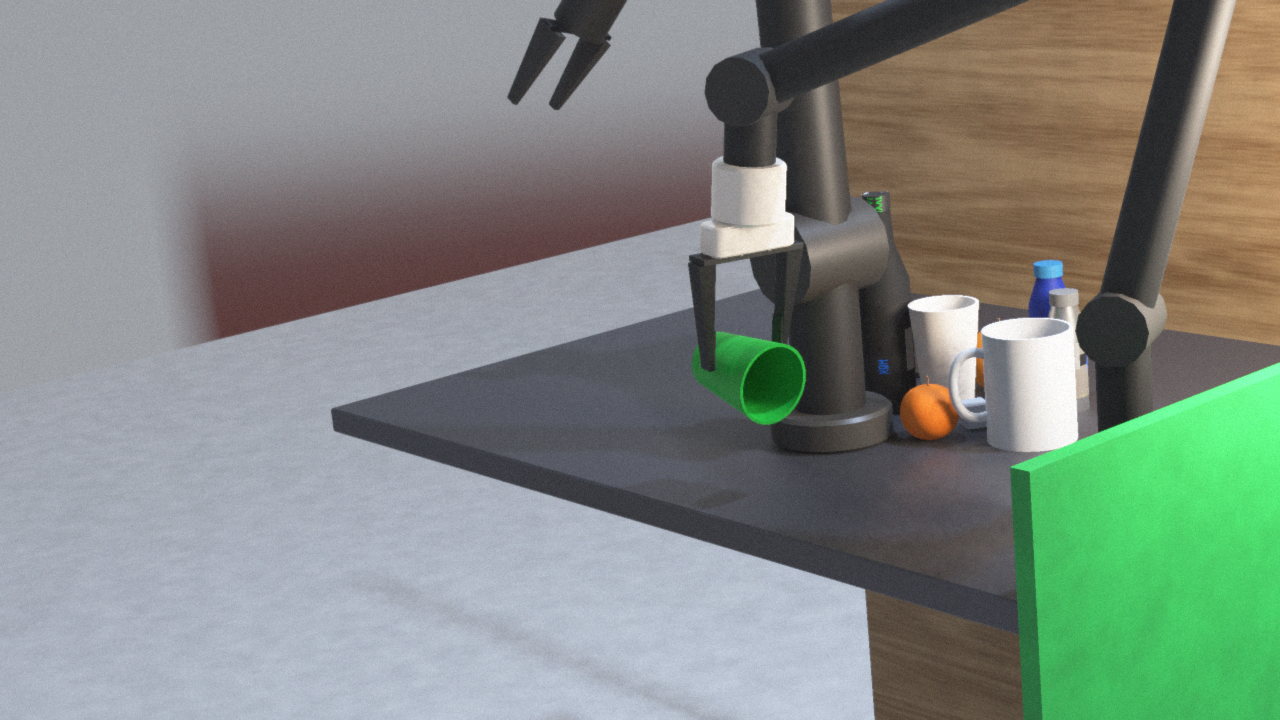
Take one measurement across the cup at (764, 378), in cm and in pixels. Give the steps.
Actual size ≈ 9.5 cm
Edges: (716, 344), (797, 401)
Size in the image = √((797 − 716)² + (401 − 344)²) = 99 px
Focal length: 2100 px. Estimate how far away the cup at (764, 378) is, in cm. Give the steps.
Distance = focal length × actual size ÷ size in the image = 2100 × 9.5 ÷ 99 = 201.5 cm
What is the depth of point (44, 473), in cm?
545.3
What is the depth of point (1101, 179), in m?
2.629
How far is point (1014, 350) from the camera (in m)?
2.055
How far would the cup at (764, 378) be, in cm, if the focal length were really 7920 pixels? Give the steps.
Distance = focal length × actual size ÷ size in the image = 7920 × 9.5 ÷ 99 = 760.0 cm
